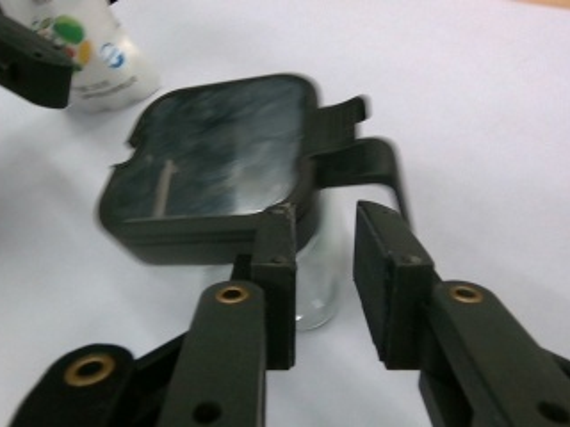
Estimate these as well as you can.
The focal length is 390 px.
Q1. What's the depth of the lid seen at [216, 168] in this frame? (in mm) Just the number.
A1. 130

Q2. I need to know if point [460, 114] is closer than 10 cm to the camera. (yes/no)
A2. no

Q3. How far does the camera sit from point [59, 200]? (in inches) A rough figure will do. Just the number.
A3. 11

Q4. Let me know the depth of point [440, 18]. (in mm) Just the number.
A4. 302

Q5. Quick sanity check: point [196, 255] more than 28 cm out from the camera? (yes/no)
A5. no

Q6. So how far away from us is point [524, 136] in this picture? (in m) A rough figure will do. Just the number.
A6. 0.21

